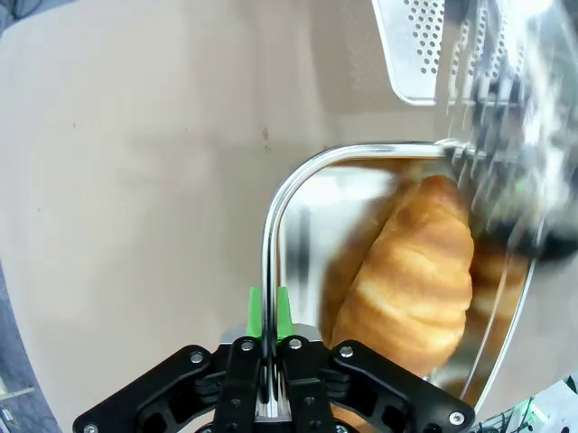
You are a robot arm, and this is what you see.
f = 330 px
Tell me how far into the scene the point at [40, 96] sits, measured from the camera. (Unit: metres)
approximately 0.254 m
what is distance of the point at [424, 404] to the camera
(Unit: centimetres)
approximately 7.7 cm
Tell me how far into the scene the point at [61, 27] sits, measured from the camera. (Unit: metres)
approximately 0.244 m
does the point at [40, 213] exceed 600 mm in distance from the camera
no
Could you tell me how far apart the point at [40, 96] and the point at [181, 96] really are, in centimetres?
approximately 16.3 cm
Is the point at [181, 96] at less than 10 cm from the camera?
no
